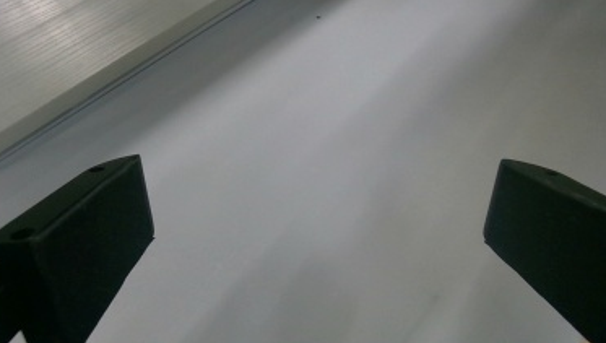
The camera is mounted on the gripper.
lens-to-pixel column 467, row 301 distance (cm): 13
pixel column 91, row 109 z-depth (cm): 19
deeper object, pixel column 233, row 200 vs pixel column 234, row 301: pixel column 233, row 200
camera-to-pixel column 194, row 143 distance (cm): 18
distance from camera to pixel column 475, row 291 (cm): 13
